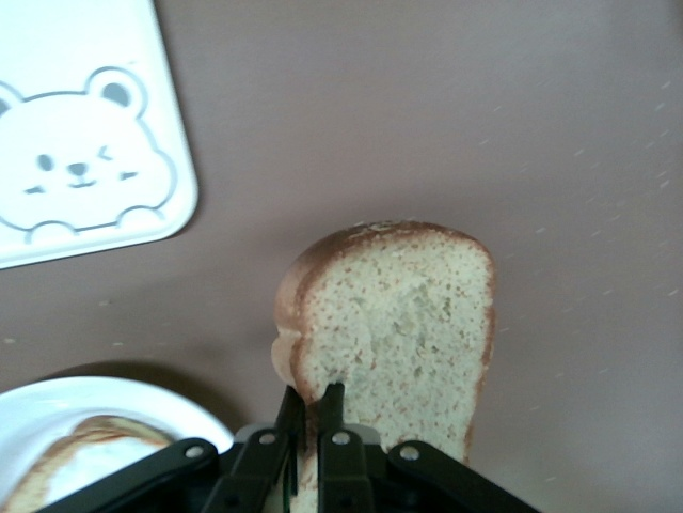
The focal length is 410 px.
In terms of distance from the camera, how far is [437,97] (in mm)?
311

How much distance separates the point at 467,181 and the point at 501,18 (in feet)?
0.40

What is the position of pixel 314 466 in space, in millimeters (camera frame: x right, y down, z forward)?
(-11, 77, 153)

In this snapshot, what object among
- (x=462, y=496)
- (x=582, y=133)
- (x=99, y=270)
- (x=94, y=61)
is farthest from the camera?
(x=582, y=133)

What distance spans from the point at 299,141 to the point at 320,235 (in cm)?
7.1

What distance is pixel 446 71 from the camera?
308 mm

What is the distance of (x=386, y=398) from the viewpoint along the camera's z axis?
16.5cm

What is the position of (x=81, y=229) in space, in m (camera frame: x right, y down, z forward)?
(-0.177, -0.020, 0.276)

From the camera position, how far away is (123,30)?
25.4 cm

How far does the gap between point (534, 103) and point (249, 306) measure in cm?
27.6

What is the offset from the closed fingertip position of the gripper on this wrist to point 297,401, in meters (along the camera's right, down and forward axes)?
(-0.005, -0.010, -0.021)

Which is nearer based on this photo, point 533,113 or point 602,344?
point 533,113

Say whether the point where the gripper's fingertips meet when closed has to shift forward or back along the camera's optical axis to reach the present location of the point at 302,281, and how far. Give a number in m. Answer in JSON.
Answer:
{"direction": "back", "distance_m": 0.021}

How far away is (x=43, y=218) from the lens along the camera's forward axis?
269mm

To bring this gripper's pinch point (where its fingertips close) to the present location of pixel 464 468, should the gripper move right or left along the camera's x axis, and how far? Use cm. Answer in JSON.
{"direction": "right", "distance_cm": 4.1}

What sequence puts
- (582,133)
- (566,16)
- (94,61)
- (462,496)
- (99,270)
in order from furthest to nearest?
1. (582,133)
2. (566,16)
3. (99,270)
4. (94,61)
5. (462,496)

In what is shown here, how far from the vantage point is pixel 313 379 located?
0.477 feet

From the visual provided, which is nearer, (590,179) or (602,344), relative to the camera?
(590,179)

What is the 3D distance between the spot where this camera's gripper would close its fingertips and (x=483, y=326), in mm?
83

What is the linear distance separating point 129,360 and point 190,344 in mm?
45

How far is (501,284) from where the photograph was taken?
0.36 m

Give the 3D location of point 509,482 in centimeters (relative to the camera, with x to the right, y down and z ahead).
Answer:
(16.7, 22.6, 41.4)

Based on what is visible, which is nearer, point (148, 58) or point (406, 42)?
point (148, 58)

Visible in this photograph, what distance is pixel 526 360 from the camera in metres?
0.38

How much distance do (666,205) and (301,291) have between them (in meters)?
0.40

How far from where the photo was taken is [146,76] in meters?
0.26

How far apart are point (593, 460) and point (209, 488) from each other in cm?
46.8
